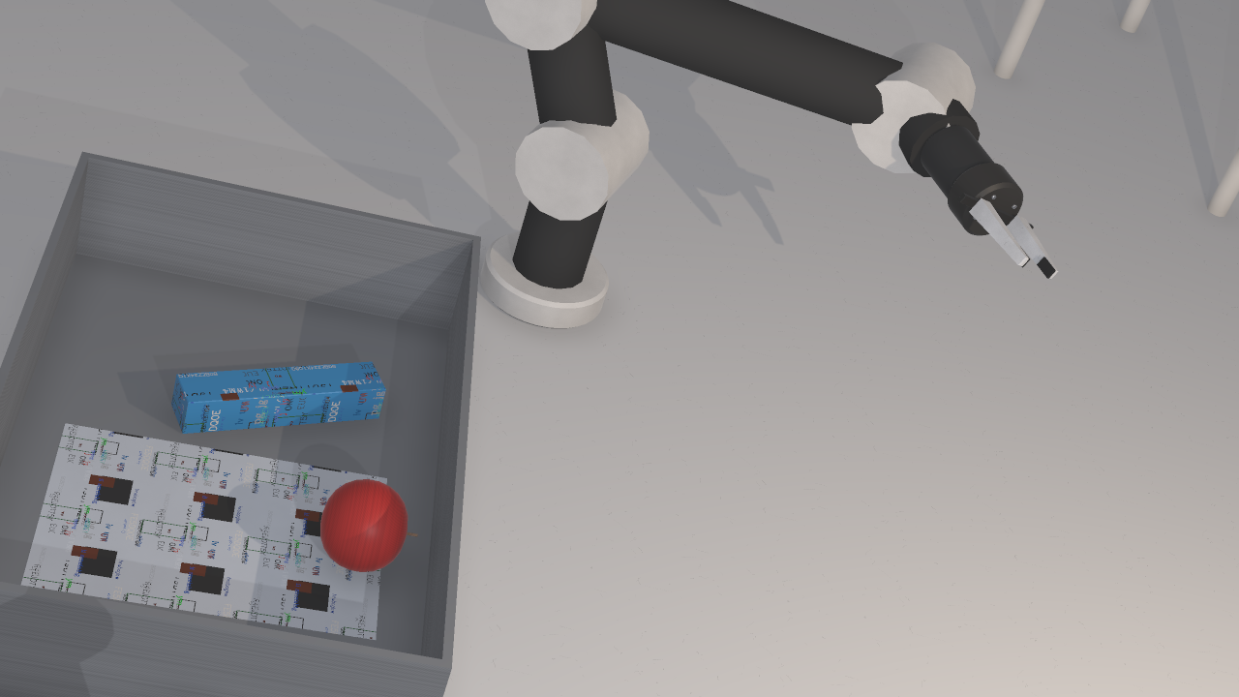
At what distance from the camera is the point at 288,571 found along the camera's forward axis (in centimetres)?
173.9

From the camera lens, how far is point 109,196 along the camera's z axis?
6.467ft

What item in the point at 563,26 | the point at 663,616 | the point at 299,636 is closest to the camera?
the point at 299,636

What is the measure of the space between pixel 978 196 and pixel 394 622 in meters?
0.72

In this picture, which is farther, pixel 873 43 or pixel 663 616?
pixel 873 43

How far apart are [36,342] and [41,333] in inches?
1.02

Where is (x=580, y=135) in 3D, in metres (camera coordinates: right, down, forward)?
(-0.039, -0.214, 2.000)

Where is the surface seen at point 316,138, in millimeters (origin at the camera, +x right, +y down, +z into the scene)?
(-351, -243, 2304)

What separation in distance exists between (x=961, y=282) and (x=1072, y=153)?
46.0 centimetres

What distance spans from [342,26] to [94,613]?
3.927 feet

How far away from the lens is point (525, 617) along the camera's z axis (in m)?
1.78

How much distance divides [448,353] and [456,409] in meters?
0.20

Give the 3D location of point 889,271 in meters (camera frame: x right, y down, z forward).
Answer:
(0.327, -0.093, 2.412)

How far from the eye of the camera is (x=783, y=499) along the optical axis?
2009 millimetres

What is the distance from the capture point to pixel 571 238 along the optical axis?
2.09 m

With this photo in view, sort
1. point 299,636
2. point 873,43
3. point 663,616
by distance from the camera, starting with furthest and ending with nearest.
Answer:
point 873,43 → point 663,616 → point 299,636

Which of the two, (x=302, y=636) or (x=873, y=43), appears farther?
(x=873, y=43)

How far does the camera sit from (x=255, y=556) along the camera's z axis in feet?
5.72

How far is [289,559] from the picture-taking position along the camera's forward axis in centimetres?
175.1

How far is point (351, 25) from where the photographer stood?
2.54 m

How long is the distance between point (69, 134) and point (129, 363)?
0.40 m

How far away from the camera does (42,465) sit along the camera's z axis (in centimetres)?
176.1
